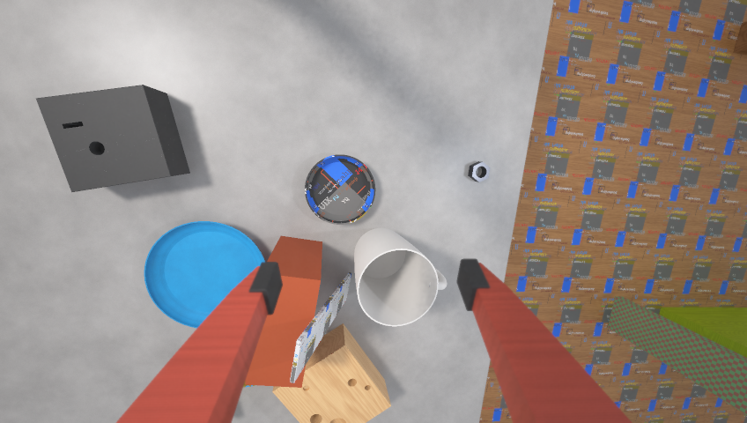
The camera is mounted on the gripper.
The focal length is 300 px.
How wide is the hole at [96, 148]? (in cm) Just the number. 1.5
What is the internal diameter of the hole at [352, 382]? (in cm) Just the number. 1.3
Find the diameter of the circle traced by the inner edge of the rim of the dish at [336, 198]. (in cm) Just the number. 9.0
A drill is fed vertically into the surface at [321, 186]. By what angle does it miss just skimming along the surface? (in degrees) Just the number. 90
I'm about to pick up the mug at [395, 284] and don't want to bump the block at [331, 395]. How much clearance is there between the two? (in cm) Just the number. 8.1
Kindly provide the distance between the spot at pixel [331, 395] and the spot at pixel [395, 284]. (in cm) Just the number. 17.9
